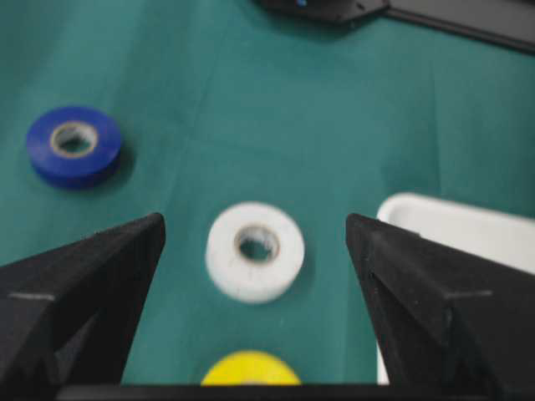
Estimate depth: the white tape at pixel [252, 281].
0.390 metres.
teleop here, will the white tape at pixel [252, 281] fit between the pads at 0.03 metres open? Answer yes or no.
No.
